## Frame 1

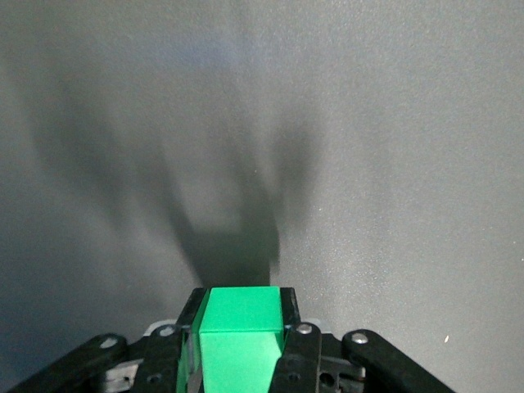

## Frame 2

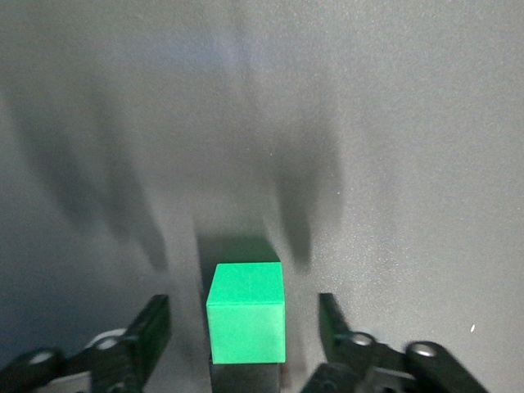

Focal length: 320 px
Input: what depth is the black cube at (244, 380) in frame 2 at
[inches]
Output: 5.9 inches
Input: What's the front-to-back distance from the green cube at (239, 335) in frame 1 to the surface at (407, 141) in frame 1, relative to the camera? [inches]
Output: 1.2 inches
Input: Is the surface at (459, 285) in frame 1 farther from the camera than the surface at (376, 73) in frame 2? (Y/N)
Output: Y
